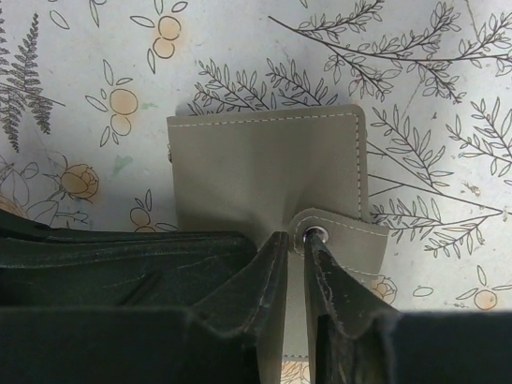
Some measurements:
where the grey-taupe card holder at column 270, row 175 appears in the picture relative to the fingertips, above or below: above
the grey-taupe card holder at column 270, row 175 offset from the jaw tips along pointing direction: 2.1 centimetres
